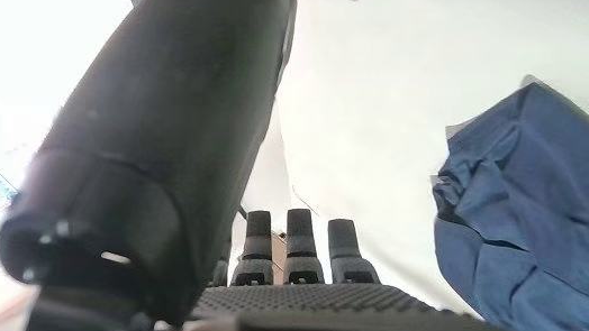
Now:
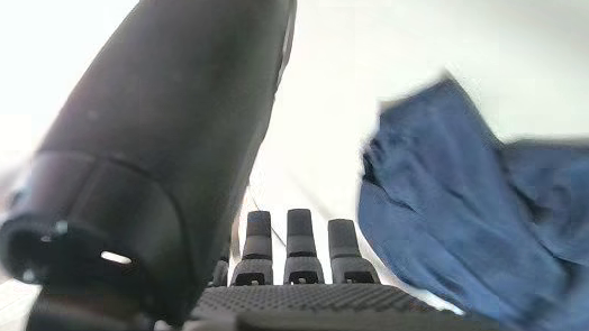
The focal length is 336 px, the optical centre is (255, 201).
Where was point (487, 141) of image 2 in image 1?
out of view
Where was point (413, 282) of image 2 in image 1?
out of view
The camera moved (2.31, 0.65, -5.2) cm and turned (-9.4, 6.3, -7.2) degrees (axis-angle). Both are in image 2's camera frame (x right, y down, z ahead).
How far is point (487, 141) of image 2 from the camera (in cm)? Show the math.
In image 1: out of view, so can't triangulate
Depth ≈ 33.6 cm
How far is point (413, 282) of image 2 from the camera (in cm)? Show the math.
In image 1: out of view, so can't triangulate
Depth ≈ 50.6 cm
